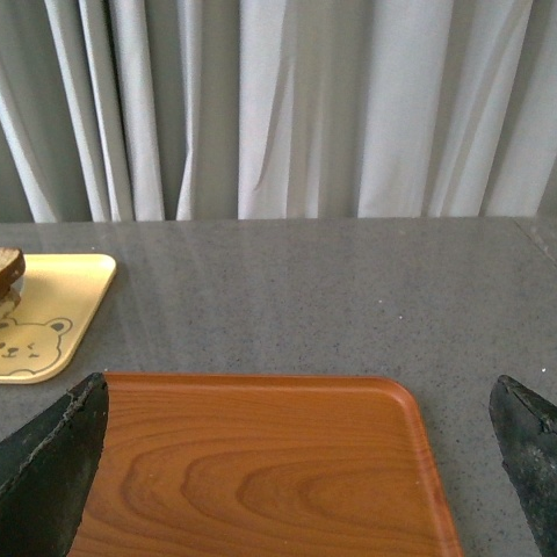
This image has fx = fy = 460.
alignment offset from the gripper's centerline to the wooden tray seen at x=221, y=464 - left: 4.0 cm, down: 23.1 cm
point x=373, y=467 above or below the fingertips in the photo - below
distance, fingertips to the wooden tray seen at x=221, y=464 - 28.6 cm
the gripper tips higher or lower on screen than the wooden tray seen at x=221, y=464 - higher
